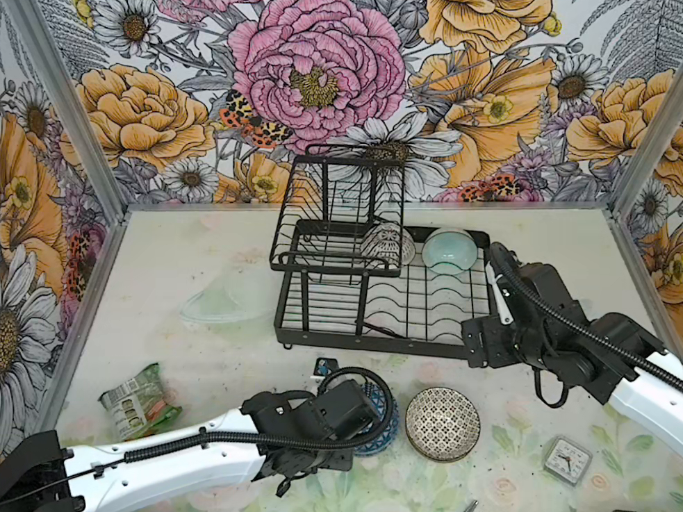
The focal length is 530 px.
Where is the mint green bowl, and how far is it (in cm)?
(438, 253), 109.5 cm
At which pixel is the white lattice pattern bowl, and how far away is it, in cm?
(398, 247), 83.3 cm
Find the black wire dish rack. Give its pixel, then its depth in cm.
(345, 262), 87.0 cm
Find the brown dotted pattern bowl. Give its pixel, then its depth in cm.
(443, 424), 87.6 cm
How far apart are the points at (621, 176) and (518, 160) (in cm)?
25.8
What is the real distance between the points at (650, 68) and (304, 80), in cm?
66.9
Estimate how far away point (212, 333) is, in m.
1.029
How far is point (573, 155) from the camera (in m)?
1.176
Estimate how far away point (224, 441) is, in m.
0.523
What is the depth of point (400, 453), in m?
0.876
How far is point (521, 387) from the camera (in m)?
0.965
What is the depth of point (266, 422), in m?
0.564
